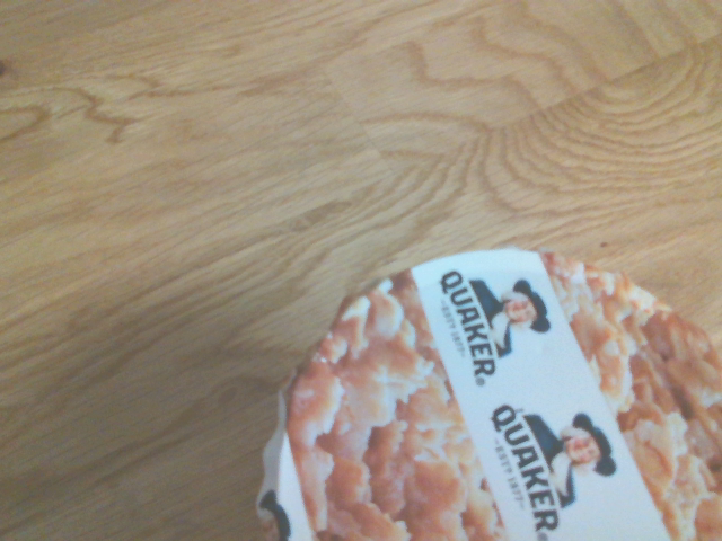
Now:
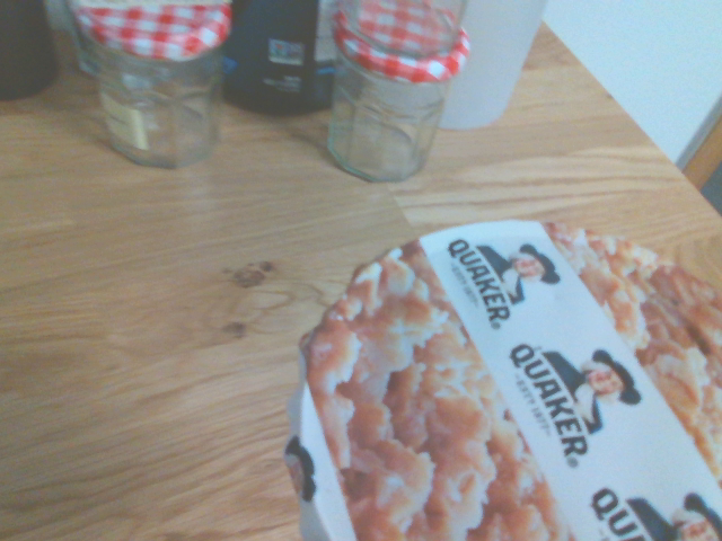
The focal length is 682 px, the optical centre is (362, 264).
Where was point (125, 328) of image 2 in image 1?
out of view
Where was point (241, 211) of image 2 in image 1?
out of view
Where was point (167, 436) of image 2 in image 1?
out of view
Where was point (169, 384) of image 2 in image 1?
out of view
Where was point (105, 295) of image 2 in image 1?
out of view
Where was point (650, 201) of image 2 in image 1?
out of view
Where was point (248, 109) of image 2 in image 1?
out of view
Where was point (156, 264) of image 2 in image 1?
out of view
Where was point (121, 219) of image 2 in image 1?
out of view
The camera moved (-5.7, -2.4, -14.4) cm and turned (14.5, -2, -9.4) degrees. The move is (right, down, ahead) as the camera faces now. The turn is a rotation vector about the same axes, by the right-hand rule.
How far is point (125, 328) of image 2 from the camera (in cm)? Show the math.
In image 1: out of view, so can't triangulate
Depth ≈ 36.6 cm
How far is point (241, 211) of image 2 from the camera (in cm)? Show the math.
In image 1: out of view, so can't triangulate
Depth ≈ 43.7 cm
